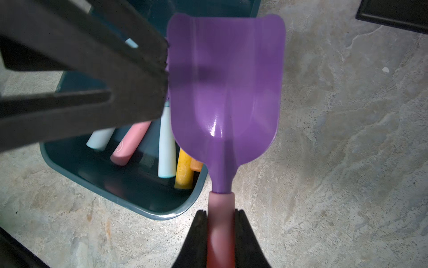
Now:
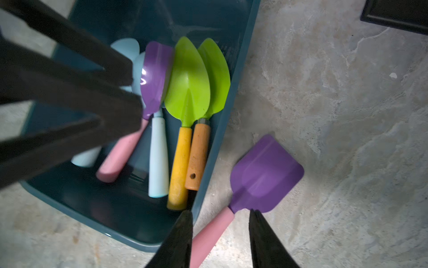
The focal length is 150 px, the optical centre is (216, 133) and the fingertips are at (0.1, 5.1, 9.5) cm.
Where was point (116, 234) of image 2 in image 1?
[130, 205]
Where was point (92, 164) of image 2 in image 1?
[104, 148]
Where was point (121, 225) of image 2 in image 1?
[134, 199]
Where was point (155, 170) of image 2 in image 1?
[164, 153]
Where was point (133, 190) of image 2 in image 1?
[143, 173]
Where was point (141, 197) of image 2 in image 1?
[151, 179]
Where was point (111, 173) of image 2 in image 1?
[123, 156]
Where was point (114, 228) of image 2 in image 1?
[128, 200]
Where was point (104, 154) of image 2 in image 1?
[116, 140]
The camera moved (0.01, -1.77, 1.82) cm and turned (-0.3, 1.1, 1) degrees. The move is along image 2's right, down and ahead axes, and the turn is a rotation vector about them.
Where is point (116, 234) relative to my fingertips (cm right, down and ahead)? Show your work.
In image 1: (130, 205)
Lens distortion: small
Without the rotation = (130, 205) rotated by (0.3, -1.1, -1) degrees = (128, 206)
Disparity in y = 206 - 234 = -28 px
Pixels from centre = 206 - 133 = 73 px
Depth = (focal length * move down - pixels from centre * move ahead) / disparity = (150 * (-1.77) - 73 * 1.82) / (-28) = (-265.5 - 132.86) / (-28) = -398.36 / (-28) = 14.2 cm
Right of the camera: about -9.5 cm
Down from the camera: about 8.9 cm
From the fingertips = (right, down, depth) - fingertips = (-9.5, 8.9, 14.2) - (0.1, 5.1, 9.5) = (-9.6, 3.8, 4.7) cm
If I closed now, would that point be between the fingertips? no
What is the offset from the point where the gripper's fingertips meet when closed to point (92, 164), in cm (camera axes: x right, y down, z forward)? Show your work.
In image 1: (104, 148)
Lens distortion: small, but non-square pixels can throw off triangulation
Depth: about 22.3 cm
Right of the camera: about -18.5 cm
Down from the camera: about 4.3 cm
From the fingertips = (right, down, depth) - fingertips = (-18.5, 4.3, 22.3) - (0.1, 5.1, 9.5) = (-18.6, -0.8, 12.8) cm
If I closed now, would that point be between the fingertips? no
